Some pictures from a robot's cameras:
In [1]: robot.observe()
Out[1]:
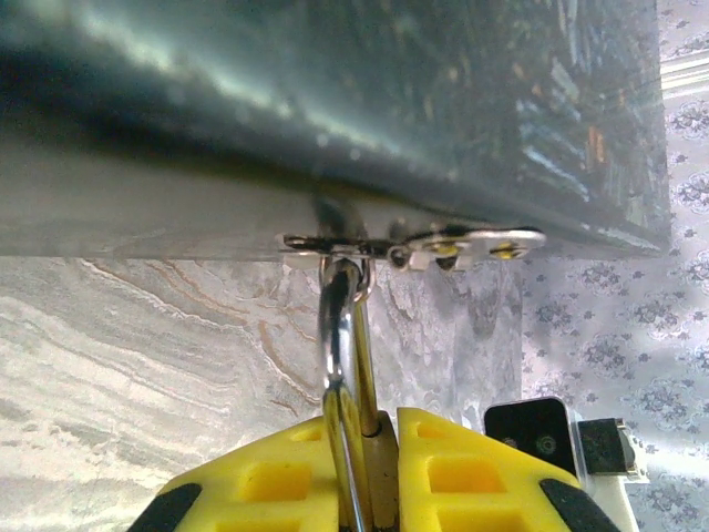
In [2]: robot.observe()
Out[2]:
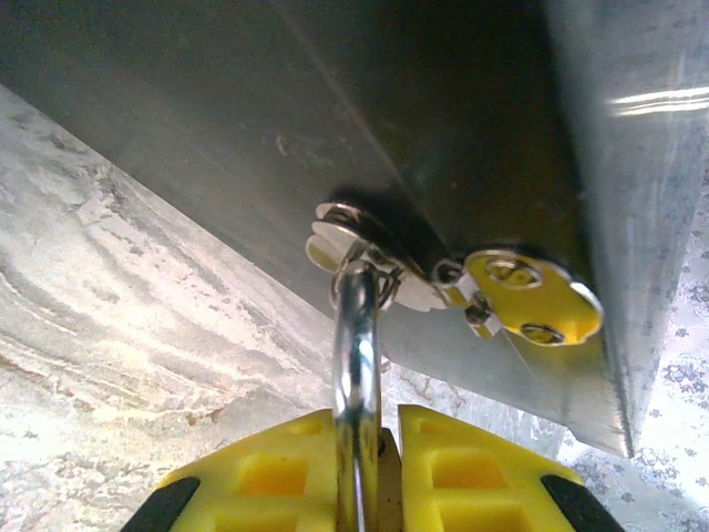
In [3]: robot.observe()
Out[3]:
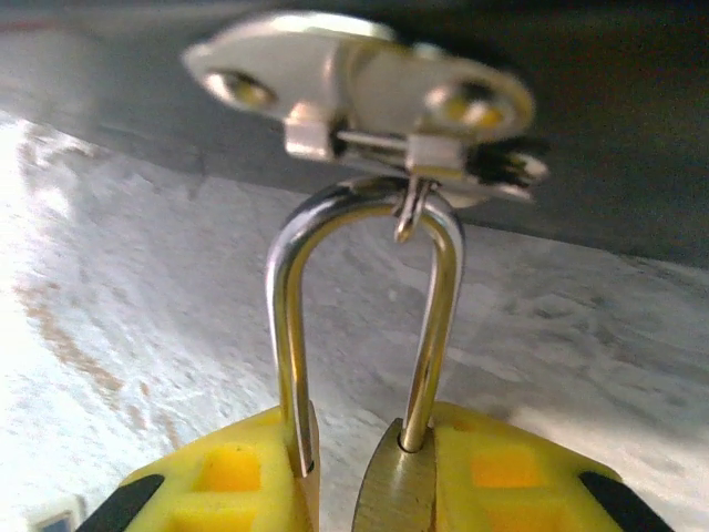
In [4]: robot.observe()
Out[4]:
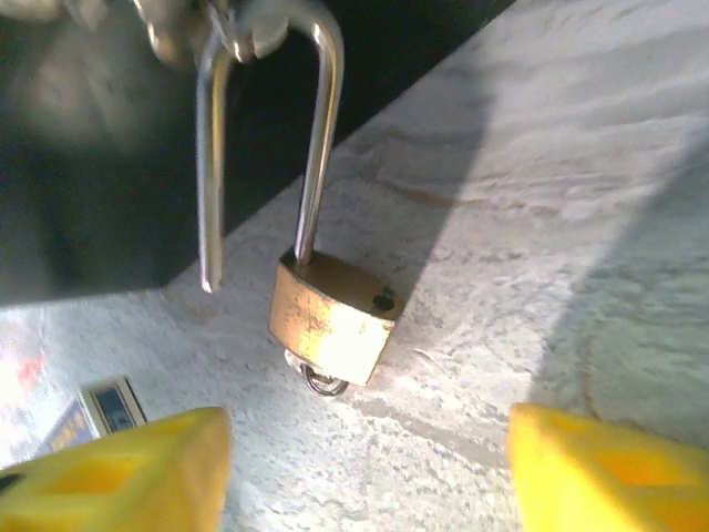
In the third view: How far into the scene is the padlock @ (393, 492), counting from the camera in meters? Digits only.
0.084
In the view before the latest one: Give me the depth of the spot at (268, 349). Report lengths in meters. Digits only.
0.120
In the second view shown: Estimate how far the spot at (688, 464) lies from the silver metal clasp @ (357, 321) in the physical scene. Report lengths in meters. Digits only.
0.681
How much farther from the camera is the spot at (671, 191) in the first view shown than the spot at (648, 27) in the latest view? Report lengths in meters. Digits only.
0.544
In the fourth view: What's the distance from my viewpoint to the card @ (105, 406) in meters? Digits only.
0.165
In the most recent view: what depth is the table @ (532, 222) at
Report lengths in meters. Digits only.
0.091
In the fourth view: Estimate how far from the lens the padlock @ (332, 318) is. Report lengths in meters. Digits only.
0.096
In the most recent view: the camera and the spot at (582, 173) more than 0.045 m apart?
Yes
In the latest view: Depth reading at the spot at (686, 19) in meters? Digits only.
0.076
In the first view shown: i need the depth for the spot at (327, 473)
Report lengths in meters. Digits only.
0.063
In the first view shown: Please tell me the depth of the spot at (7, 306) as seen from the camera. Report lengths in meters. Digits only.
0.092
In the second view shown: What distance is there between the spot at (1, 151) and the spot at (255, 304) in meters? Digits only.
0.072
